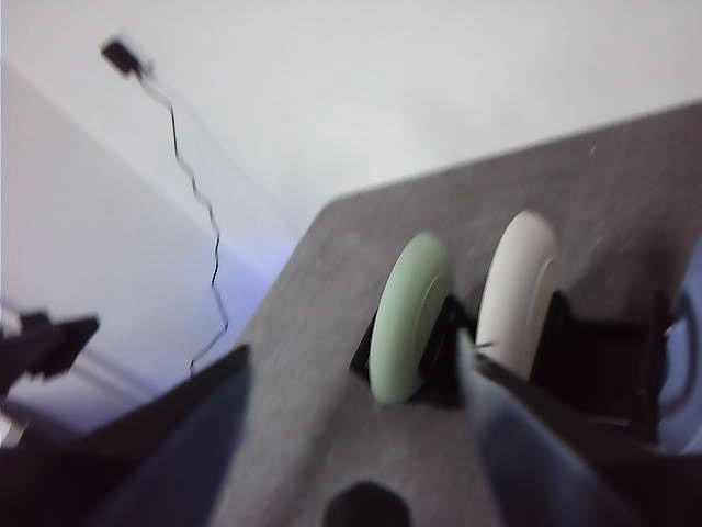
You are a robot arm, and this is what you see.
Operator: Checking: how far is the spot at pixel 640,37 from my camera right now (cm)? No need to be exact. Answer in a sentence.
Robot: Seen from the camera, the spot at pixel 640,37 lies at a depth of 61 cm.
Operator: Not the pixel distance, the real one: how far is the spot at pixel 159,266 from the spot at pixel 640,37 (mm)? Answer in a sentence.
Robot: The estimated distance from the spot at pixel 640,37 to the spot at pixel 159,266 is 1475 mm.
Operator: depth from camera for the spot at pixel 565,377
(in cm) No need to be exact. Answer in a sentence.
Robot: Along the camera's viewing axis, the spot at pixel 565,377 is 50 cm out.
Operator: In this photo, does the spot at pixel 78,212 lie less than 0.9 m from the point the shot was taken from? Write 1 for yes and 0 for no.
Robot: 0
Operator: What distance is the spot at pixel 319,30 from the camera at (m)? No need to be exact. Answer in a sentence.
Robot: In camera coordinates, the spot at pixel 319,30 has a depth of 0.83 m.
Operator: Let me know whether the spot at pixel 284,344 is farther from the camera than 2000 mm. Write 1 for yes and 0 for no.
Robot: 0
